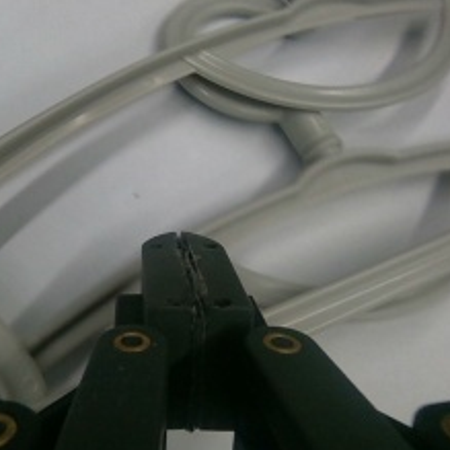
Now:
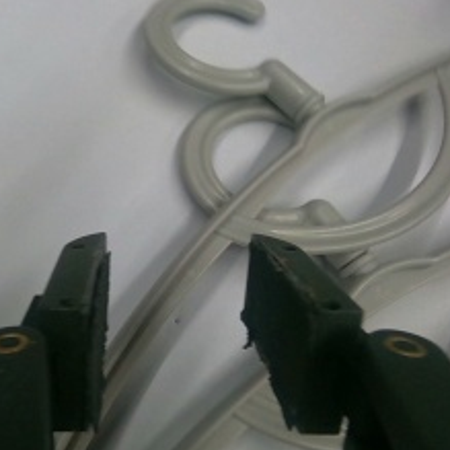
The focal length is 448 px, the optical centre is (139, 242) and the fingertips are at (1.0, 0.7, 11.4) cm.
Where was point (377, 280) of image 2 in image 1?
[340, 164]
